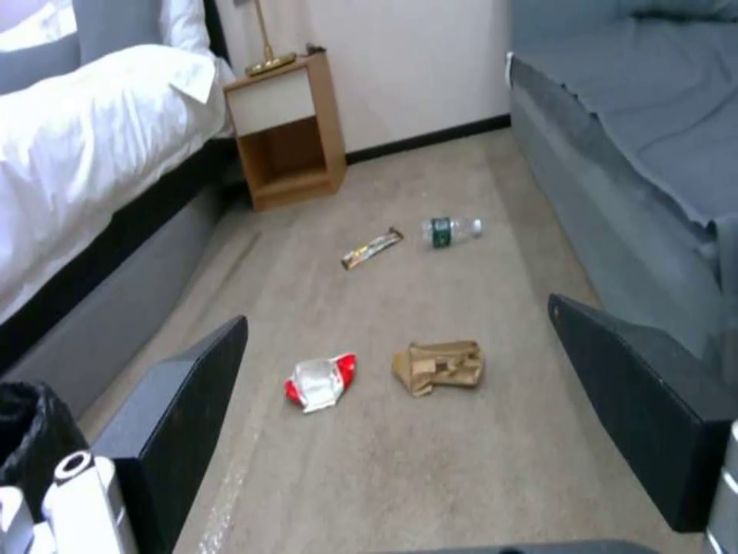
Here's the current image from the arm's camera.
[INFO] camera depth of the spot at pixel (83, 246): 95.2cm
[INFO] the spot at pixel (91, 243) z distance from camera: 100.2cm
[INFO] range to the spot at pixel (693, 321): 43.5cm
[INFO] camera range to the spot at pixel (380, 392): 76.6cm
